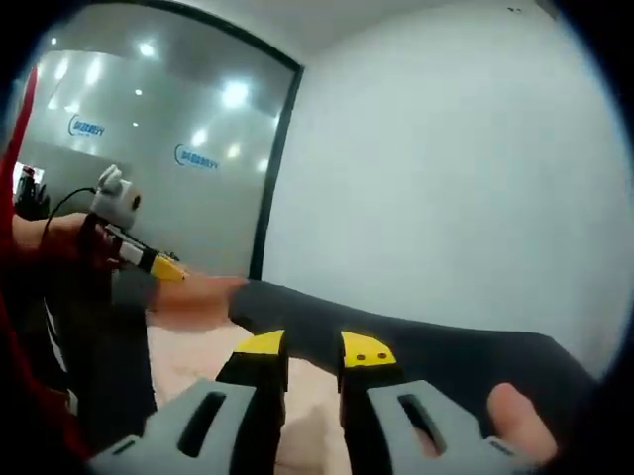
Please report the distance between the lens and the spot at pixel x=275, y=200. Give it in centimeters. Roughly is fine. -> ~112cm
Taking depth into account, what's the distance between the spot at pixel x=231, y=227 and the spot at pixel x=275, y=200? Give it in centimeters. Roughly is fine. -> ~28cm
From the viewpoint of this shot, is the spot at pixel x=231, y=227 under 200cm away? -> yes
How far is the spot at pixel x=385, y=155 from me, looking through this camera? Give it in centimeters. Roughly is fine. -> ~71cm
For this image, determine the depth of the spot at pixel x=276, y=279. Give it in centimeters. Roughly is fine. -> ~101cm
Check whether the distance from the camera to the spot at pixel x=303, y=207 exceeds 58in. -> no
